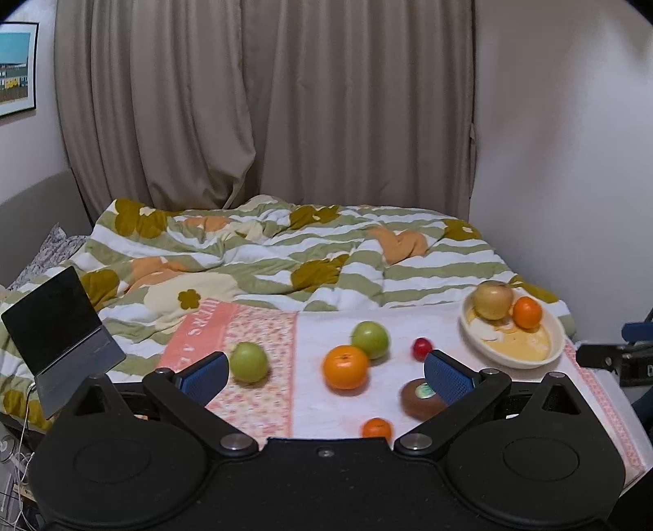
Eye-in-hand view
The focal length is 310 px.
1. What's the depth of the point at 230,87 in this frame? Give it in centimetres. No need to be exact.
108 cm
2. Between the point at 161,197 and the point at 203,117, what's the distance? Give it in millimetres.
451 mm
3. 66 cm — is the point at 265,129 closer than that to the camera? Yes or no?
no
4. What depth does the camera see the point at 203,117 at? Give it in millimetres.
1123 mm
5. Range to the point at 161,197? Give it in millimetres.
1306 mm
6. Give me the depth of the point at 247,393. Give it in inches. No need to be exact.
14 in
